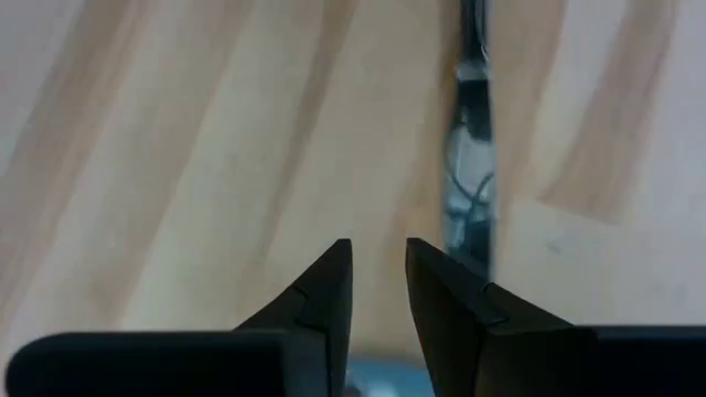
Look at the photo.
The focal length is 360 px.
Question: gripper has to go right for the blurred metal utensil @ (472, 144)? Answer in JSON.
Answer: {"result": true}

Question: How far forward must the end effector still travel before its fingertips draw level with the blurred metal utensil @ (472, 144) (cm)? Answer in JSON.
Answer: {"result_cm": 5.2}

